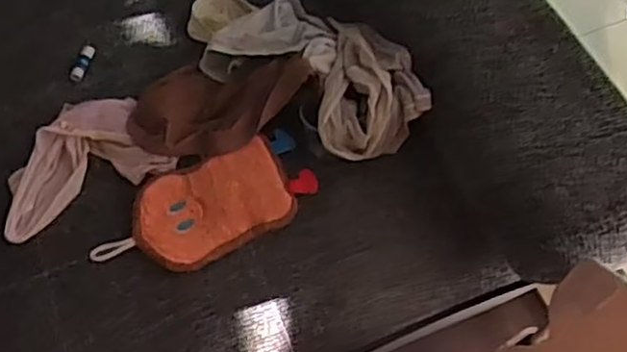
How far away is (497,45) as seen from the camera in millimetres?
909

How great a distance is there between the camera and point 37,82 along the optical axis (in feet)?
3.45

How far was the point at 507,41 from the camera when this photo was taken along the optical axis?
0.92m

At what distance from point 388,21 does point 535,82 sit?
0.23m

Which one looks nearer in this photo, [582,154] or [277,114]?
[582,154]

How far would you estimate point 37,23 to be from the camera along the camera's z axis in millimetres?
1131

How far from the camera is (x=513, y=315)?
122.2cm

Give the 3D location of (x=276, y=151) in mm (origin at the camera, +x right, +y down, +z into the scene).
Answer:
(-50, -33, 970)

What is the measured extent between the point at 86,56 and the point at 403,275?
0.58 m

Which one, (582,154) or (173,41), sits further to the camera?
(173,41)

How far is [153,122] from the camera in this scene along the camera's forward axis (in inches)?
38.71

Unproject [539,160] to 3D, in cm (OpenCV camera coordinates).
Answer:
(26.5, -1.9, 84.1)

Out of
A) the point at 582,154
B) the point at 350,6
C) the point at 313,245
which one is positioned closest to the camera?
the point at 582,154

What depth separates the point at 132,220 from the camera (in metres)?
0.94

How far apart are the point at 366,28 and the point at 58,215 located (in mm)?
499

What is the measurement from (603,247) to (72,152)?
687mm

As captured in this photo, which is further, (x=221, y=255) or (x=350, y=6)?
(x=350, y=6)

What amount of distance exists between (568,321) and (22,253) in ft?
2.27

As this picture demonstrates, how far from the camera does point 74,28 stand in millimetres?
1127

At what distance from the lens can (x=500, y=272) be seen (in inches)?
36.85

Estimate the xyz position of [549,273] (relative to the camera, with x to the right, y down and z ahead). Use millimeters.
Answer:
(272, 112, 827)

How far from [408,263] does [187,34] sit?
50.4 centimetres

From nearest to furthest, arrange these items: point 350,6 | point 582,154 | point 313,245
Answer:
1. point 582,154
2. point 313,245
3. point 350,6
